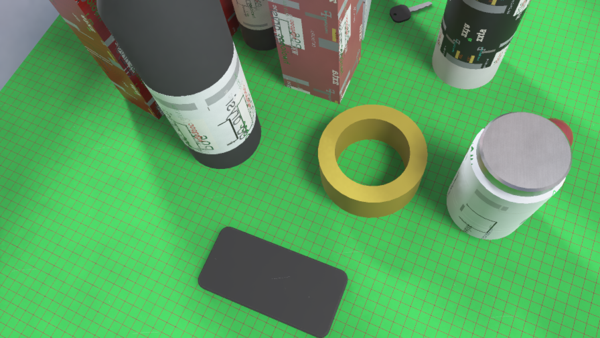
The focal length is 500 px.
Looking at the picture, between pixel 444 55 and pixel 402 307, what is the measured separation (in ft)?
0.903

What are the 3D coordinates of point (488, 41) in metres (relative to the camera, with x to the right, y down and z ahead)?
(0.189, -0.128, 0.497)

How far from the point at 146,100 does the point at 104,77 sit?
112 millimetres

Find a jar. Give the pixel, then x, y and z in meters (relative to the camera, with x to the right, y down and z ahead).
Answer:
(508, 174), at (0.164, 0.004, 0.390)

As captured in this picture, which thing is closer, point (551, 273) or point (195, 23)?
point (195, 23)

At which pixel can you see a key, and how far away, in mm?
[405,12], 625 mm

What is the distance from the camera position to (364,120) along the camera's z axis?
0.521 meters

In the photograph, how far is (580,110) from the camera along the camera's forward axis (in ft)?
1.819

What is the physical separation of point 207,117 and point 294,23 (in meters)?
0.125

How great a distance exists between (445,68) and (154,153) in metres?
0.350

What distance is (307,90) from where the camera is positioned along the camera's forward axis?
0.585m

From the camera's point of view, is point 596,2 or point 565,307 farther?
point 596,2

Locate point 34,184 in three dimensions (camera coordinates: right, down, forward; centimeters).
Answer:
(-30.9, 1.8, 57.6)

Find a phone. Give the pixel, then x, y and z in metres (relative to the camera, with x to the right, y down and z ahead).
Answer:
(274, 281), at (-0.026, 0.113, 0.499)

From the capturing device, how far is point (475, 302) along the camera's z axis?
0.483m

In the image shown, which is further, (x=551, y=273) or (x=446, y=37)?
(x=446, y=37)

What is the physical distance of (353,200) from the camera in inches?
19.29

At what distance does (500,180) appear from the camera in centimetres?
39.0

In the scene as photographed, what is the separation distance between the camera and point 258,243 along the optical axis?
516mm

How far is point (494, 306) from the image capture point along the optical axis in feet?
1.575
